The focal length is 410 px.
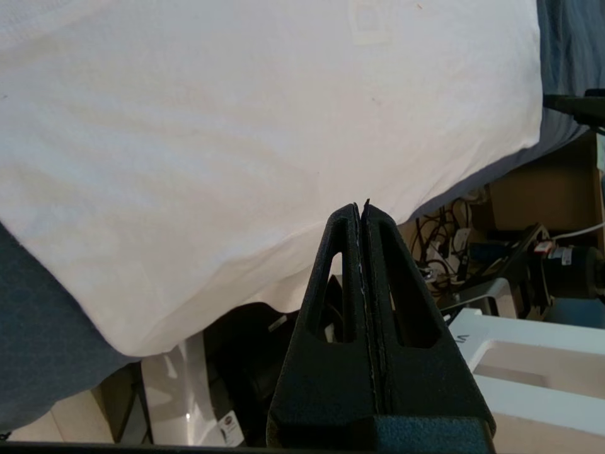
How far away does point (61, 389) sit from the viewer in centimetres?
20.5

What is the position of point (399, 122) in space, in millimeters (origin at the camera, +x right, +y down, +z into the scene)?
(79, -84, 329)

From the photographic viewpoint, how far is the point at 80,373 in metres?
0.203

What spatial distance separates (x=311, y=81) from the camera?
0.843 ft

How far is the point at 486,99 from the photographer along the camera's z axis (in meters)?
0.461

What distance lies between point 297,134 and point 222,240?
0.080 meters

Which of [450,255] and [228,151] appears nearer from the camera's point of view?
[228,151]

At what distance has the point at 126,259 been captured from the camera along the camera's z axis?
0.184 metres

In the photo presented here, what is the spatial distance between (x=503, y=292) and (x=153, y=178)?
522mm

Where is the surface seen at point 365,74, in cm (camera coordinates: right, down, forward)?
(4.6, -11.0, 29.6)

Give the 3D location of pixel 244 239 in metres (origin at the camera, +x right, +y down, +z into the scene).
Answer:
(-0.032, 0.007, 0.234)

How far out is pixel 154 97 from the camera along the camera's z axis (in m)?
0.186

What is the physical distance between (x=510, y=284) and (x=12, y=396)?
1.961 feet

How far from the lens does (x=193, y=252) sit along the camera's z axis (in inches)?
8.26

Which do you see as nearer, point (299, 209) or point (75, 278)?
point (75, 278)

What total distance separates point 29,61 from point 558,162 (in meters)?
1.560

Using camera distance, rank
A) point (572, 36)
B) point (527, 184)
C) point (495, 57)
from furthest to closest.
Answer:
point (527, 184)
point (572, 36)
point (495, 57)

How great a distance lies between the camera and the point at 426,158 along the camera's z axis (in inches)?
14.89

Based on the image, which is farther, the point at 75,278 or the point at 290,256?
the point at 290,256

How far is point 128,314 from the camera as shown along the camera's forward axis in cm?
19.1

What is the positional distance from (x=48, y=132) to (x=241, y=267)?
117 millimetres

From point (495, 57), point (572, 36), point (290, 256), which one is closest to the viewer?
point (290, 256)

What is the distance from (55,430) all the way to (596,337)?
79.2cm
